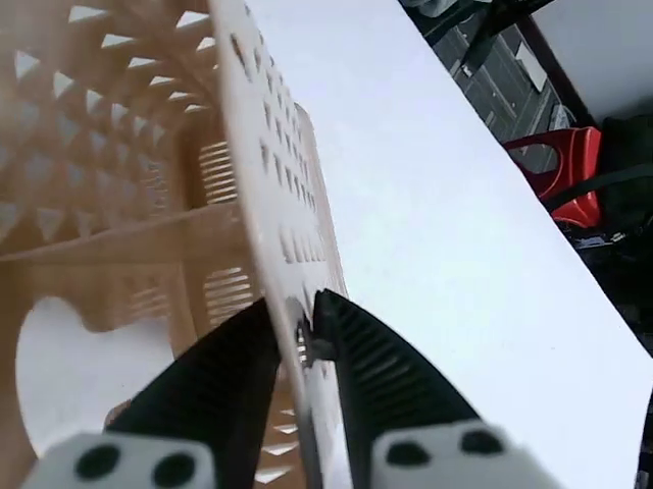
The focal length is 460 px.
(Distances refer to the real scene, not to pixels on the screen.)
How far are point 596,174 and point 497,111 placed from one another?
0.59 metres

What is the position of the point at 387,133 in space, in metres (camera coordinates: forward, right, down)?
(0.342, 0.037, -0.083)

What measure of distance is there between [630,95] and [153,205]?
196.3cm

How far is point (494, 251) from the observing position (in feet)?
1.29

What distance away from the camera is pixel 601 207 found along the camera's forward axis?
44.48 inches

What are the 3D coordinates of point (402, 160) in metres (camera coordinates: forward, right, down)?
(0.347, 0.049, -0.064)

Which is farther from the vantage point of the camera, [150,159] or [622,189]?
[622,189]

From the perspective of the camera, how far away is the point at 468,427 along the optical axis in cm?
8.2

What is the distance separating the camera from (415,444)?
0.257 feet

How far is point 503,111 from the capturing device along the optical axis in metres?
1.67

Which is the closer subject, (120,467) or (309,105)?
(120,467)

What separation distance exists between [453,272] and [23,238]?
0.28 meters

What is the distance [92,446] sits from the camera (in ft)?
0.25

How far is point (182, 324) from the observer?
8.91 inches

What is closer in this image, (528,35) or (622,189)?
(622,189)

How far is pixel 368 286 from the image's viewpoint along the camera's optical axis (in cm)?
30.6

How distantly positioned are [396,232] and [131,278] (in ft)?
0.59

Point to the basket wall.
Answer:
(265, 153)
